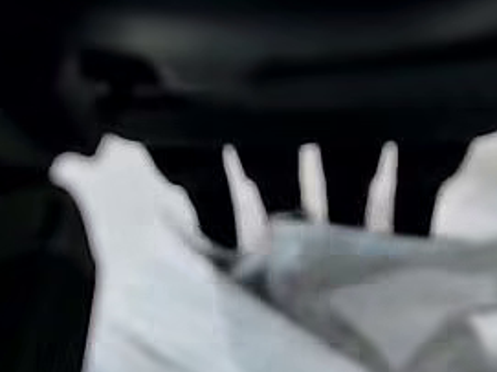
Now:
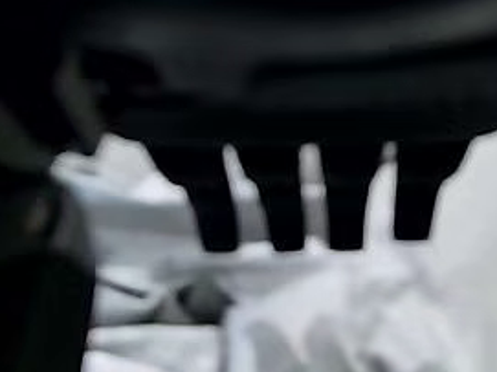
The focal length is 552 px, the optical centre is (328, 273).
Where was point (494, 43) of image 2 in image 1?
on the gripper
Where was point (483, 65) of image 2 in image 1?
on the gripper
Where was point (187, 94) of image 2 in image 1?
on the gripper
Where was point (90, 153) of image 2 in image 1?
on the gripper
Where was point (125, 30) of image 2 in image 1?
on the gripper
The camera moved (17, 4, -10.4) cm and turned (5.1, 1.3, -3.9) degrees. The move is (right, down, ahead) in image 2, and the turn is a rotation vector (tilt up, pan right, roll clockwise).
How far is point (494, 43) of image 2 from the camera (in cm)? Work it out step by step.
Same point in image 1: it moves with the camera, so can't triangulate
Depth ≈ 5.9 cm
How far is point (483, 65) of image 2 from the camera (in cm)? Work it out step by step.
Same point in image 1: it moves with the camera, so can't triangulate
Depth ≈ 6.2 cm
